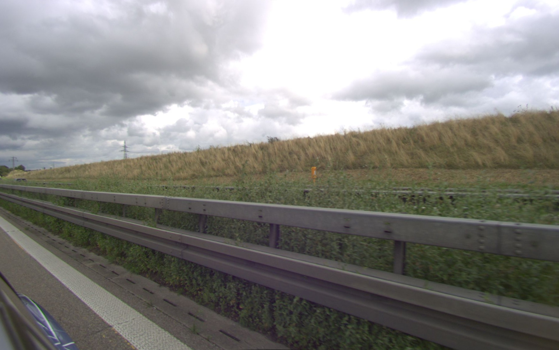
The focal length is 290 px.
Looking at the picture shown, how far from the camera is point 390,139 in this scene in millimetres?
26432

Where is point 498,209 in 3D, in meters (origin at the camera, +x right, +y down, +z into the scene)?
(2.08, 0.32, 2.71)

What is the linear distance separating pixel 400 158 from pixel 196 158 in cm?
3222

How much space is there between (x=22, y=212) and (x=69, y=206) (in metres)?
5.01

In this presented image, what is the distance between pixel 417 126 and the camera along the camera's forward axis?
26.1m

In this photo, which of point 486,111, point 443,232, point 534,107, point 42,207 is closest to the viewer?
point 443,232

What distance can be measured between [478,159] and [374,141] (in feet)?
29.8

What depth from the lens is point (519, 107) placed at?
22.1m

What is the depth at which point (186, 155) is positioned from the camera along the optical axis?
166 feet

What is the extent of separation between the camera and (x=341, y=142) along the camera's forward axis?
29826 millimetres

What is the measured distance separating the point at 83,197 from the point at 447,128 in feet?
82.9

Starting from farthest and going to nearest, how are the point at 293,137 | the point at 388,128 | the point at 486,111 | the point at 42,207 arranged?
1. the point at 293,137
2. the point at 388,128
3. the point at 486,111
4. the point at 42,207

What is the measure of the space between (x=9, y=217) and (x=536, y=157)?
27363mm

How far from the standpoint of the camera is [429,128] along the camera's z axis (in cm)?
2507

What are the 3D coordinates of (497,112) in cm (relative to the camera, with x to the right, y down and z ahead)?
(1737, -467, 2273)

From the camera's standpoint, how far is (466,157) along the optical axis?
801 inches

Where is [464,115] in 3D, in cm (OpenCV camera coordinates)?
(1595, -480, 2442)

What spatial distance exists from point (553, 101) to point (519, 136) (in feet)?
16.1

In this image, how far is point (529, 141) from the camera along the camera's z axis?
18948 millimetres

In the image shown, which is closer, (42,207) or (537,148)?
(42,207)

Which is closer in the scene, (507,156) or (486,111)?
(507,156)

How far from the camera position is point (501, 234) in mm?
1720

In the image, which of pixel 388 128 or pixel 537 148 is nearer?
pixel 537 148
